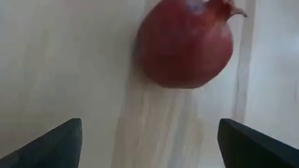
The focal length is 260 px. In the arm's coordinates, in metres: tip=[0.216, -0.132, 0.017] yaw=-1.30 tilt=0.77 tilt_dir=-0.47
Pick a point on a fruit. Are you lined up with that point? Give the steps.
Fruit: pixel (185, 39)
Going straight down, the gripper lands at: (118, 131)
Gap right in the picture ≈ 0.009 m
Gap up in the picture ≈ 0.039 m
Picture right, in the arm's axes = (cos(yaw), sin(yaw)) = (cos(-1.30), sin(-1.30)) = (0.267, -0.964)
Picture up, in the arm's axes = (-sin(yaw), cos(yaw)) = (0.964, 0.267)
Move = gap right * picture right + gap up * picture up = 0.009 * (0.267, -0.964) + 0.039 * (0.964, 0.267) = (0.040, 0.002) m
Goal = tip + move = (0.216, -0.132) + (0.040, 0.002) = (0.256, -0.130) m
Distance to move = sqrt(0.040^2 + 0.002^2) = 0.040 m
Lined up (within 0.02 m)? 0.040 >= 0.02, so no
